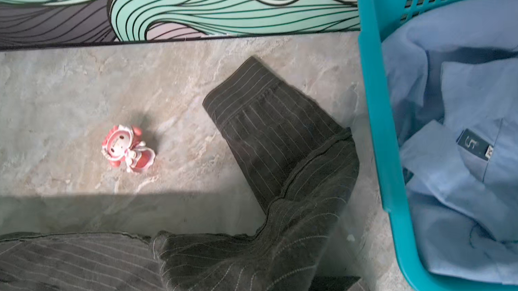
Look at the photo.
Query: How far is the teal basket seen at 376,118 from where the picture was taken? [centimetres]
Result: approximately 17.6 cm
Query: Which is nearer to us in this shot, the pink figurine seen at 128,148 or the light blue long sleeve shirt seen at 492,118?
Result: the light blue long sleeve shirt
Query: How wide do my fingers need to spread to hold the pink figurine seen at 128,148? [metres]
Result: approximately 0.049 m
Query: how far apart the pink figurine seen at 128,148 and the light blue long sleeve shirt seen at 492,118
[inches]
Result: approximately 15.3 in
